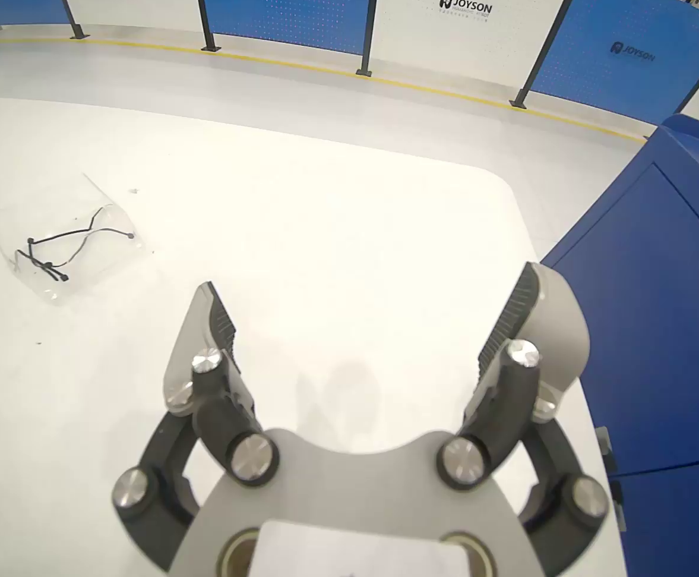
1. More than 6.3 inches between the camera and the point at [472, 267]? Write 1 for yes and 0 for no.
1
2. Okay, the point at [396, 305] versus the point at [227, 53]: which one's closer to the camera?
the point at [396, 305]
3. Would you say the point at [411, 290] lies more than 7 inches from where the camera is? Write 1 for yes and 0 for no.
1
